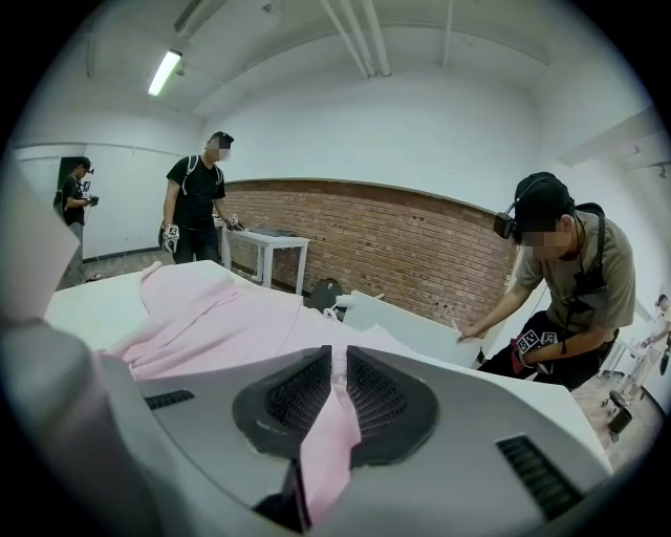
Give the depth of the brick wall at (398, 252) relative to the camera. 1.49 m.
What distance separates pixel (349, 293) from the camera? 1.76 m.
How much distance separates the camera from pixel (368, 174)? 1.33 m.
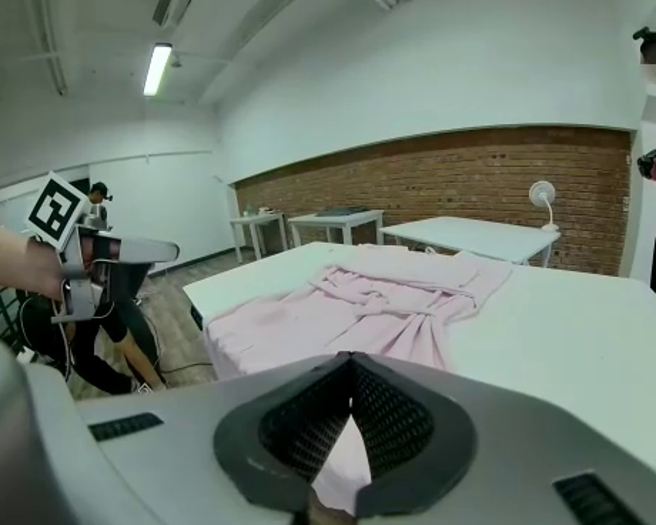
Give the depth of pixel (435, 80) relative to the camera. 1.26 m.
What distance separates pixel (250, 315) from the camera? 0.43 m.
How much distance separates the camera from pixel (264, 114)? 2.73 m.
